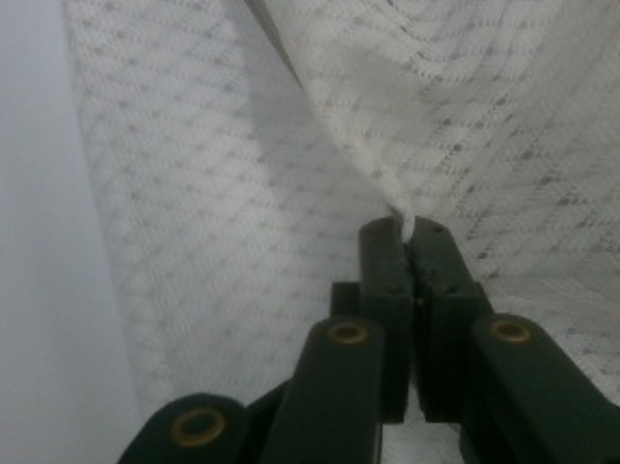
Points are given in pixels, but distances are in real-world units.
A straight line from the point at (59, 87) to the point at (294, 134) would be 6.8 centimeters long.
The estimated distance from the point at (42, 389) to the point at (167, 39) is 9.2 centimeters.
The point at (83, 277) and the point at (48, 449) sit about 4.2 centimeters from each other.
As far as I can tell, the point at (1, 348) is 12.4 centimeters from the camera.
The point at (294, 134) is at a depth of 12.7 centimeters.
